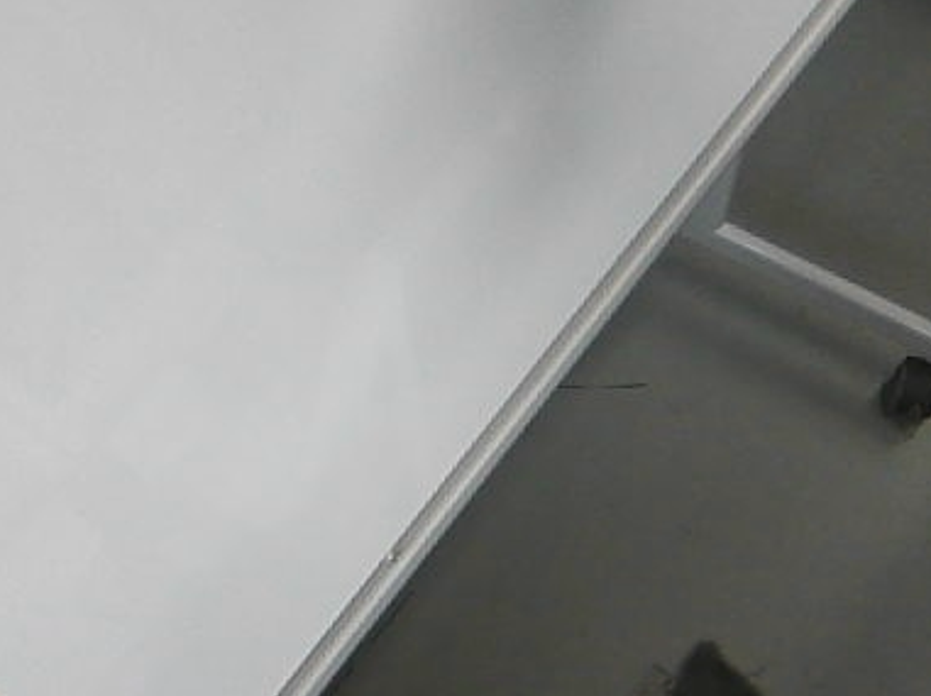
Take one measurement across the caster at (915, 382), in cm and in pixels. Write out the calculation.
Physical span ≈ 6.8 cm
Edges: (894, 426), (928, 359)
Span in the image = √((928 − 894)² + (426 − 359)²) = 75 px
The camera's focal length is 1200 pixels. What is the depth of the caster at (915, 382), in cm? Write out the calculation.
Distance = focal length × physical span ÷ span in the image = 1200 × 6.8 ÷ 75 = 108.8 cm
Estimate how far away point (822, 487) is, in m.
1.129
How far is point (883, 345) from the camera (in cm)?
116.2
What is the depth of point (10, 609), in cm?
39.2
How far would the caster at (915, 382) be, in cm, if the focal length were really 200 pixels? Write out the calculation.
Distance = focal length × physical span ÷ span in the image = 200 × 6.8 ÷ 75 = 18.1 cm
